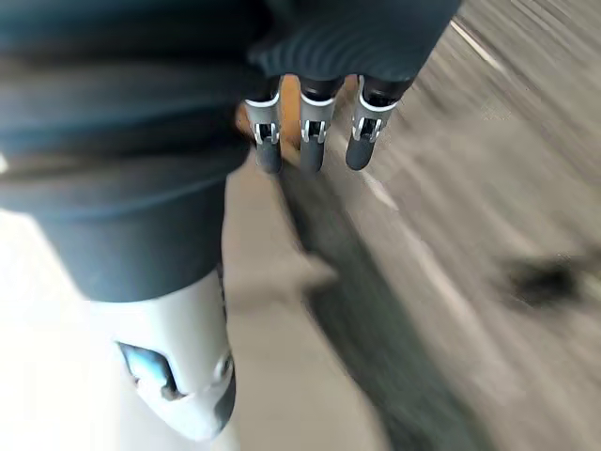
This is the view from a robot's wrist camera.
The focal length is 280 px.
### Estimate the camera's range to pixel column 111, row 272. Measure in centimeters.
8.5 centimeters.

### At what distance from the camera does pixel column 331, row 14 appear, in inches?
2.1 inches.

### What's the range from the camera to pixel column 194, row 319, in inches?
4.1 inches.

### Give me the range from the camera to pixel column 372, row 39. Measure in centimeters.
6.1 centimeters.

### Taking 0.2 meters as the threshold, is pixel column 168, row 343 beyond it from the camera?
No.

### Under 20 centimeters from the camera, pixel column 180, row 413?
Yes.

